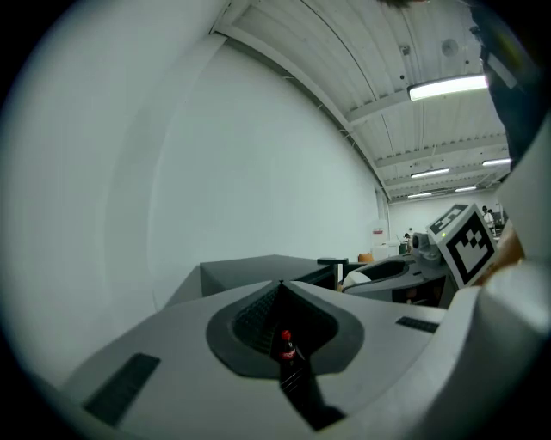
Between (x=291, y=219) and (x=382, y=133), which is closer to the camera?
(x=291, y=219)

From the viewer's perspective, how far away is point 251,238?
607 mm

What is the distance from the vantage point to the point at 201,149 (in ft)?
1.56

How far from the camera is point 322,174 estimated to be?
1116 millimetres

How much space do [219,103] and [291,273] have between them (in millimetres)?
865

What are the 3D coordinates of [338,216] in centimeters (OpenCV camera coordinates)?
(62.0, -1.1, 124.4)

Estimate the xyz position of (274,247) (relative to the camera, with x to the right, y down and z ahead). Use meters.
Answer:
(-0.017, 0.161, 0.689)

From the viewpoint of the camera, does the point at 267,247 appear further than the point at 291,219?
No

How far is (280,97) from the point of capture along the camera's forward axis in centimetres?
87.1

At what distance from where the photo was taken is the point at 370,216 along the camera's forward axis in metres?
2.21

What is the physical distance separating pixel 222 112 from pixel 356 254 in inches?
77.09

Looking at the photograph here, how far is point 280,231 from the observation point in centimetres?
72.8

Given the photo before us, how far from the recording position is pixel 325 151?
47.98 inches

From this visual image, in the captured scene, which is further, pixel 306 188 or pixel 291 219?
pixel 306 188

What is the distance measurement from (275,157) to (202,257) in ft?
2.21

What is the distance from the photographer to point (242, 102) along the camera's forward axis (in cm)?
62.8

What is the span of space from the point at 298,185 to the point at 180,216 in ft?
2.34
